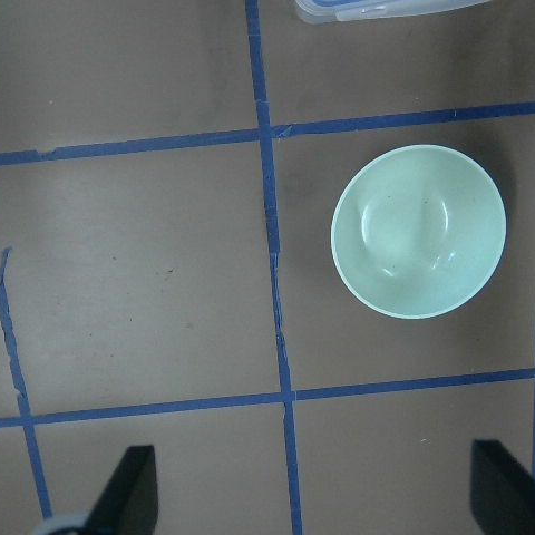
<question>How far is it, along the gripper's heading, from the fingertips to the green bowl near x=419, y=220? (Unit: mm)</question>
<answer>300 mm in the pointing direction.</answer>
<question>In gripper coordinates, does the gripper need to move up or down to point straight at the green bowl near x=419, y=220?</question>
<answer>It's up in the gripper's frame.</answer>
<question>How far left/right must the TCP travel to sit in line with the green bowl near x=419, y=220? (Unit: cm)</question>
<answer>Something like 11.5 cm right.</answer>
